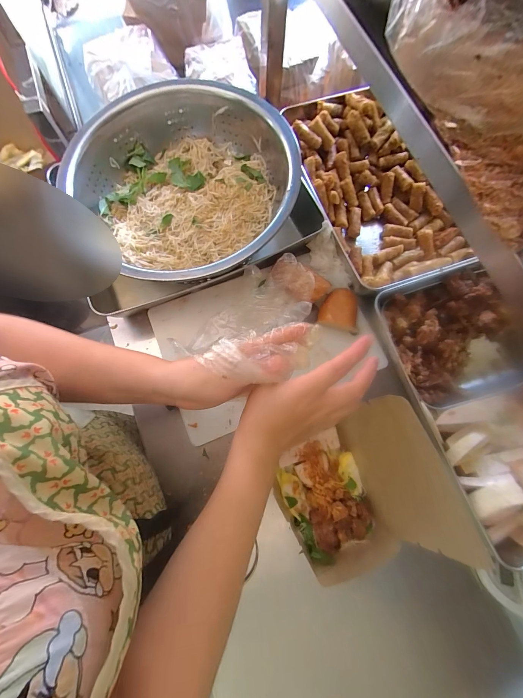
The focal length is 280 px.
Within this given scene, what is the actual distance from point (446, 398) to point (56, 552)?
51.8cm

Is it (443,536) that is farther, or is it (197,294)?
(197,294)

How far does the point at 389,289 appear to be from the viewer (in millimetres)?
460

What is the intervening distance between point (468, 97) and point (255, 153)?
1.405ft

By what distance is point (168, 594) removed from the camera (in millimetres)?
241

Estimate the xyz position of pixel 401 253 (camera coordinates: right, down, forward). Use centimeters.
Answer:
(25.9, -17.7, 52.7)

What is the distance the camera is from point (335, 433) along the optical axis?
43.2cm

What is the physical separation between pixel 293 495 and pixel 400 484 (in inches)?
6.17

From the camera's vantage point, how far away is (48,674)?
5.22 inches

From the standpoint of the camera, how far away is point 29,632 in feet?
0.445

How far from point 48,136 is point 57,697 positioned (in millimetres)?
684

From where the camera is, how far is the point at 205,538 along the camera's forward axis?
26.1cm

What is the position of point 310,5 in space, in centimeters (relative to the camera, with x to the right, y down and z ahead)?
(10.5, -73.7, 61.0)

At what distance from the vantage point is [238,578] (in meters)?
0.245

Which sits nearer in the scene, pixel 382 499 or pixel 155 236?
pixel 382 499

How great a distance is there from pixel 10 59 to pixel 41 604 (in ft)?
2.378

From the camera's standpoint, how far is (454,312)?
47.1 cm

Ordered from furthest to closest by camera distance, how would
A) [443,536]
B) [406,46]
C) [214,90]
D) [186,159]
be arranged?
1. [186,159]
2. [214,90]
3. [443,536]
4. [406,46]

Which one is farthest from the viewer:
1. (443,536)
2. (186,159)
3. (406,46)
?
(186,159)

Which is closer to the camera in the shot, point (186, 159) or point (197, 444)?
point (197, 444)

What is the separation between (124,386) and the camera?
27.9cm

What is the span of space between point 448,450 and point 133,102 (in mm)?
747

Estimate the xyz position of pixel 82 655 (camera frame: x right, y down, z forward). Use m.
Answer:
(-0.093, 0.159, 0.147)
